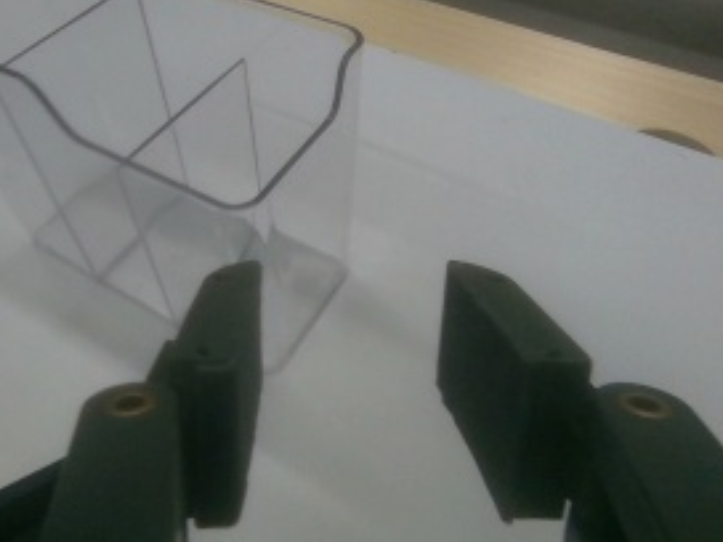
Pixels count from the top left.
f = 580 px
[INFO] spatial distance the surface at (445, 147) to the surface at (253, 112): 12 cm.
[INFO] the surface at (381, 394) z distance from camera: 20 cm.
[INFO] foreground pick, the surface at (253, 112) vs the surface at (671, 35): The surface at (253, 112).
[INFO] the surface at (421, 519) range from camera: 18 cm.
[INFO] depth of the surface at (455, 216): 26 cm.
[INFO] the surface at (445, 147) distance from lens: 28 cm.
